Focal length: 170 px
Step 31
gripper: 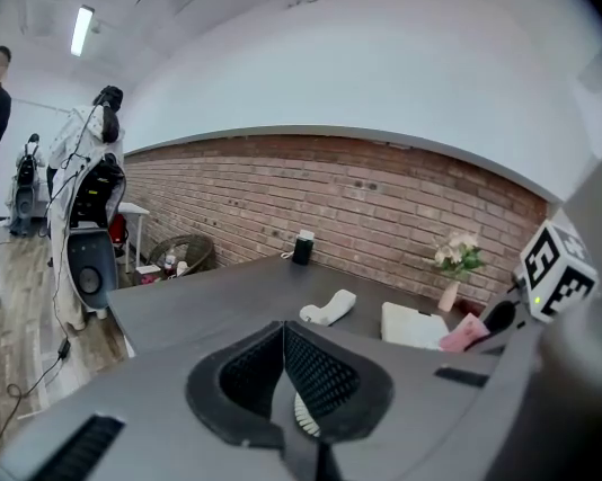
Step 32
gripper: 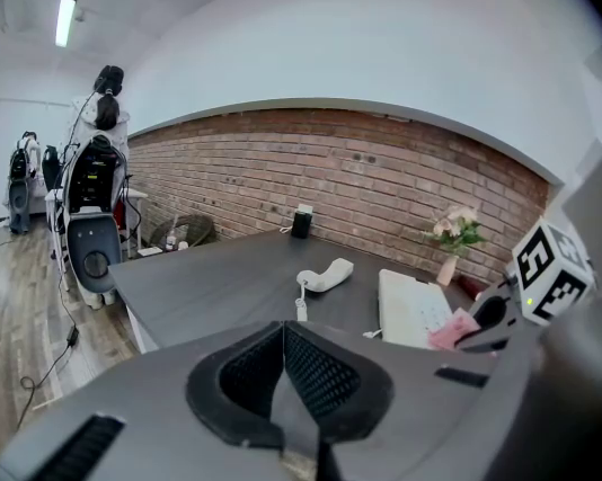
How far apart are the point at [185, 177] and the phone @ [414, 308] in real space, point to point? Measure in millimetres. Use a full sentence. The estimated distance from the phone @ [414, 308] to the point at [185, 177] is 1643 mm.
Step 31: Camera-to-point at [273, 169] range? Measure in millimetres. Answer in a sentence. The camera's distance to the point at [273, 169] comes out to 963 mm.
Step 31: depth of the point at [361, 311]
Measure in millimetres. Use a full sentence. The range from the camera to the point at [361, 311] is 461 mm.
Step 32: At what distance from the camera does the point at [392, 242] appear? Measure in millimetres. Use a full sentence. The point at [392, 242] appears at a camera distance of 780 mm.
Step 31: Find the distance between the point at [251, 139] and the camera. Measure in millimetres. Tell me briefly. The point at [251, 139] is at a depth of 1007 mm.
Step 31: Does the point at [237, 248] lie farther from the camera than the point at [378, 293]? Yes
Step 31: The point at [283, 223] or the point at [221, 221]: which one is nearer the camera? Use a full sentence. Checking the point at [283, 223] against the point at [221, 221], the one with less depth is the point at [283, 223].
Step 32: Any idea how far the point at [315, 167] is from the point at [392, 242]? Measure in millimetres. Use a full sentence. Between the point at [315, 167] and the point at [392, 242], the distance is 541 mm.
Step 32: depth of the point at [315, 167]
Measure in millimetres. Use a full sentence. The point at [315, 167] has a depth from the camera of 847 mm.
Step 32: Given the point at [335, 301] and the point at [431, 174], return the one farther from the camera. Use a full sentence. Of the pair the point at [335, 301] and the point at [431, 174], the one farther out is the point at [431, 174].
